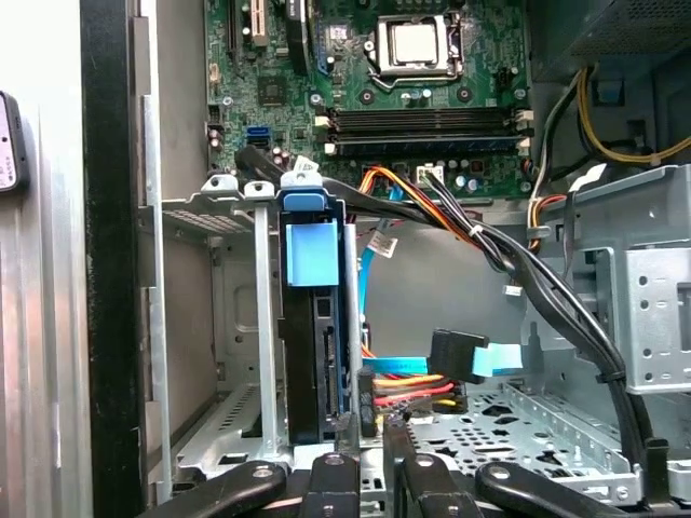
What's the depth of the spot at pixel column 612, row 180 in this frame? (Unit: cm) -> 24.5
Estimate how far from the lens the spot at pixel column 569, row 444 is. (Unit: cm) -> 22.7
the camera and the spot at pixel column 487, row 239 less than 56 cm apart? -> Yes
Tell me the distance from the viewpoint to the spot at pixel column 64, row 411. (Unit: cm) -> 32.8
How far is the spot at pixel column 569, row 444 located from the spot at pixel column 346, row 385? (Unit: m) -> 0.132
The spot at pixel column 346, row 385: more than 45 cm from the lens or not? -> No
